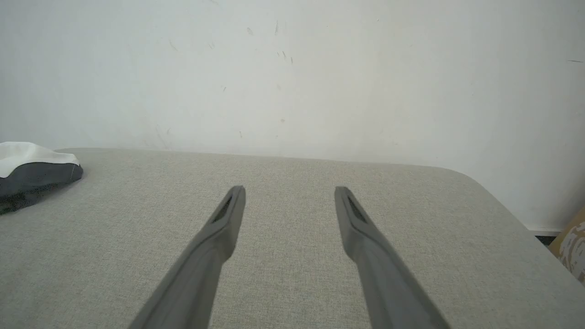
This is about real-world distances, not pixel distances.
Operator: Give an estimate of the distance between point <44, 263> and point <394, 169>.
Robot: 0.56 m
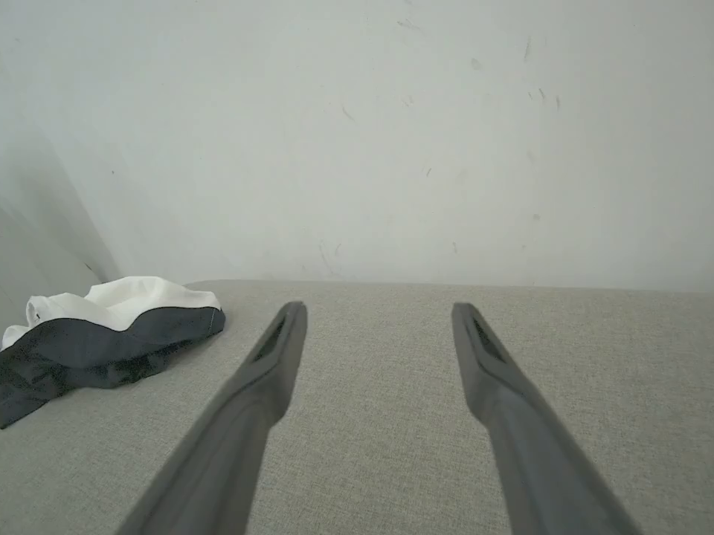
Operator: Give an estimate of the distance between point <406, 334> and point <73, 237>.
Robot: 1.17 m
